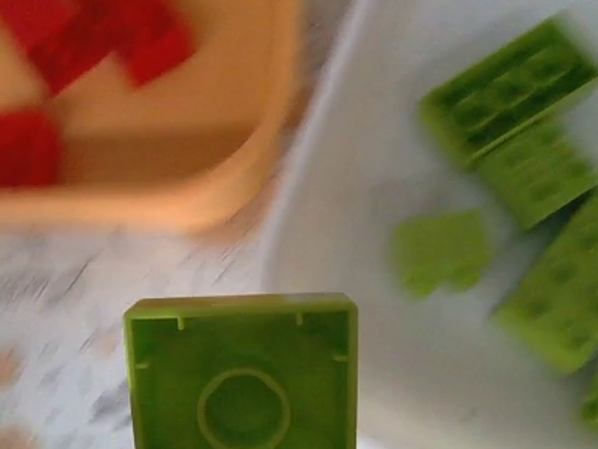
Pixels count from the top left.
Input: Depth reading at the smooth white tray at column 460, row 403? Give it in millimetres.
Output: 221 mm
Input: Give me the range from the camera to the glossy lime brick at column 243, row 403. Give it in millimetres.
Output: 79 mm
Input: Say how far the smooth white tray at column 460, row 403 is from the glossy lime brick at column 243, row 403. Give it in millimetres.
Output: 163 mm
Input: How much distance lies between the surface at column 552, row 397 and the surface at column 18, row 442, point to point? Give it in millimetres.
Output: 211 mm
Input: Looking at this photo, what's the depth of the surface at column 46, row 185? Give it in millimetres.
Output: 243 mm
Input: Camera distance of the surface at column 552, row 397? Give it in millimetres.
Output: 221 mm
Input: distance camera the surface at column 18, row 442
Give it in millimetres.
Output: 225 mm
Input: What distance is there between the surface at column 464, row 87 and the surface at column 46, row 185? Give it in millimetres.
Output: 176 mm
